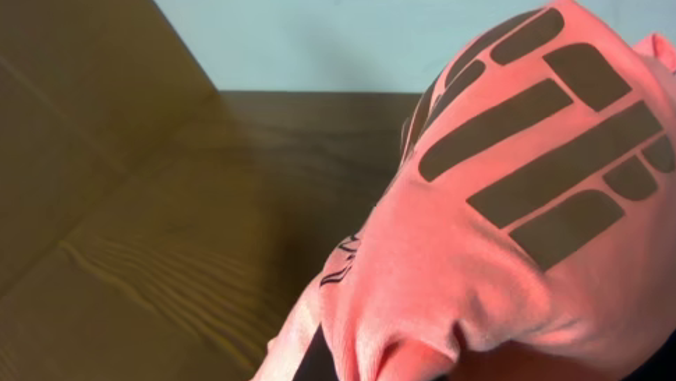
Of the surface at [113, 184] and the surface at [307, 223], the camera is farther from the surface at [113, 184].
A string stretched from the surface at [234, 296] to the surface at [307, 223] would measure 9.8 cm.
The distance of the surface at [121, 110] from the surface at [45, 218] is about 18.7 cm.
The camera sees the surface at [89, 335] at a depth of 49.0 cm.
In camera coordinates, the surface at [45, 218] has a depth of 65.9 cm.
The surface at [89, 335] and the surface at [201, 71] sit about 46.7 cm from each other.
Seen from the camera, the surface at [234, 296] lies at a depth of 43.6 cm.
